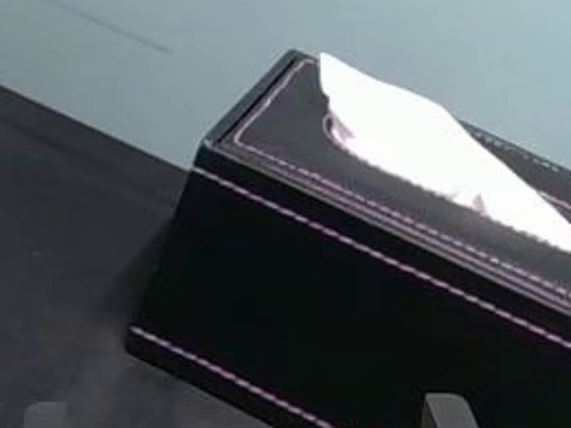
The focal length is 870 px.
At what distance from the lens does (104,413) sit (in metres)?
0.301

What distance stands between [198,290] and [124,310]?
0.055 meters

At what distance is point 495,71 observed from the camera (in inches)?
25.91

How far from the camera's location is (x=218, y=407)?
12.83 inches

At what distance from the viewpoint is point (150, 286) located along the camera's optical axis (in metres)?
0.315

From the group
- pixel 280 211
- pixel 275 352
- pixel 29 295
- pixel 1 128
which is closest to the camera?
pixel 280 211

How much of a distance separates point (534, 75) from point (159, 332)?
0.428 m

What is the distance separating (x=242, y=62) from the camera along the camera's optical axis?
27.51 inches

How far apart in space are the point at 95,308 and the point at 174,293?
4.8 cm

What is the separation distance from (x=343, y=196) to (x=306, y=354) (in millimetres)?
60

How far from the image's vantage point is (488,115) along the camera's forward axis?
67.4 cm

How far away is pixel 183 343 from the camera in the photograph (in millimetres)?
322

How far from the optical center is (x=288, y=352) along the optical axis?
0.312m

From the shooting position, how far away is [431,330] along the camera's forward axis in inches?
11.48

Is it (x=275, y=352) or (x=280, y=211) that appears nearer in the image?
(x=280, y=211)

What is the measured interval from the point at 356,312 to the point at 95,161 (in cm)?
19.3

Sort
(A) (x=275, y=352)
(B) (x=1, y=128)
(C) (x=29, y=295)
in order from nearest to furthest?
(A) (x=275, y=352) → (C) (x=29, y=295) → (B) (x=1, y=128)

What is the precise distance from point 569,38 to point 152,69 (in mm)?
325

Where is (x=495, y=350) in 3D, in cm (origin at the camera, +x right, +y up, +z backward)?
(6.6, -4.3, -28.8)

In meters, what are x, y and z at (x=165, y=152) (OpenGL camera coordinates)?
(-0.105, 0.054, -0.748)

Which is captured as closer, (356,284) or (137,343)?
(356,284)

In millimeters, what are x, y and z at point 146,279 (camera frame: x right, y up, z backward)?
(-61, -28, -372)

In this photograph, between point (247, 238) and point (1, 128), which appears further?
point (1, 128)
